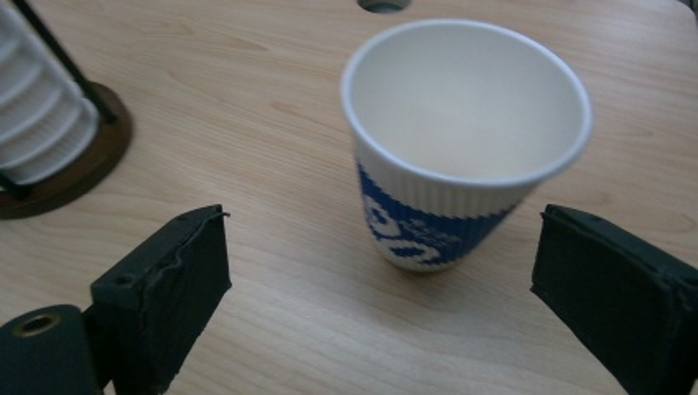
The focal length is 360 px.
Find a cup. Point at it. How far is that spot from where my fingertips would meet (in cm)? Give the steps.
Where the fingertips would meet: pixel (376, 218), depth ≈ 11.2 cm
Cup: pixel (466, 104), depth ≈ 14.8 cm
Ahead = object depth - fingertip depth = 14.8 - 11.2 = 3.6 cm
Right of the fingertips ≈ 4.0 cm
Down from the fingertips ≈ -4.5 cm
Distance = √(ahead² + right² + down²) = √(3.6² + 4.0² + (-4.5)²) = 7.0 cm
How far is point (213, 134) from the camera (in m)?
0.232
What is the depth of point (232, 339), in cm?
16.3
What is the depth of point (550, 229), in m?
0.086
